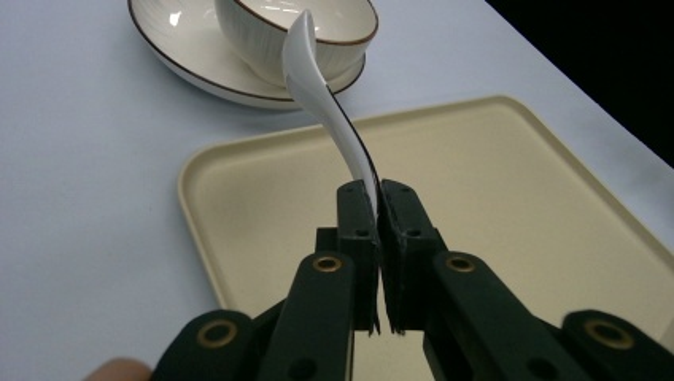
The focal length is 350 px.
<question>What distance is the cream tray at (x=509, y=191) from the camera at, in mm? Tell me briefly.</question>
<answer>Its depth is about 303 mm.</answer>
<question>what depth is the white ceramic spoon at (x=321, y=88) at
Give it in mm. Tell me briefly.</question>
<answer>It's roughly 122 mm from the lens.</answer>
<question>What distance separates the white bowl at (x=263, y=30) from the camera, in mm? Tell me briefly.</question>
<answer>I'd say 197 mm.</answer>
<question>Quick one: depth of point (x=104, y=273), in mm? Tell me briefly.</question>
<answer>It's roughly 159 mm from the lens.</answer>
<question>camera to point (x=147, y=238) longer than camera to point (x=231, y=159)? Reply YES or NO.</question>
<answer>NO</answer>
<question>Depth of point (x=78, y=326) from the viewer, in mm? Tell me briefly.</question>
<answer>Its depth is about 145 mm.</answer>
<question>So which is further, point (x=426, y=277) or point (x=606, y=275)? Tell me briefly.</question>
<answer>My answer is point (x=606, y=275).</answer>
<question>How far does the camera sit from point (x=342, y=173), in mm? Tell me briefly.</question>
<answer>I'd say 245 mm.</answer>
